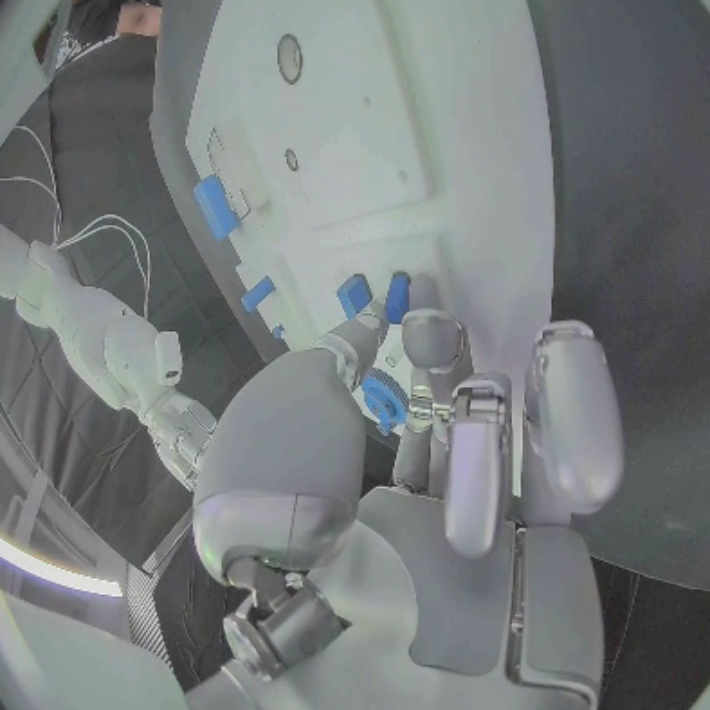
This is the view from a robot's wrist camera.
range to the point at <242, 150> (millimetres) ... 166
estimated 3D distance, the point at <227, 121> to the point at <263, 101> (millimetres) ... 60
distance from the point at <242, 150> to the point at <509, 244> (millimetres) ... 203
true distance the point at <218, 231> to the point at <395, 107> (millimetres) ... 257
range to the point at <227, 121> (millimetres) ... 158
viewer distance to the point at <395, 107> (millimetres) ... 82
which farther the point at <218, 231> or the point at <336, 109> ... point at <218, 231>
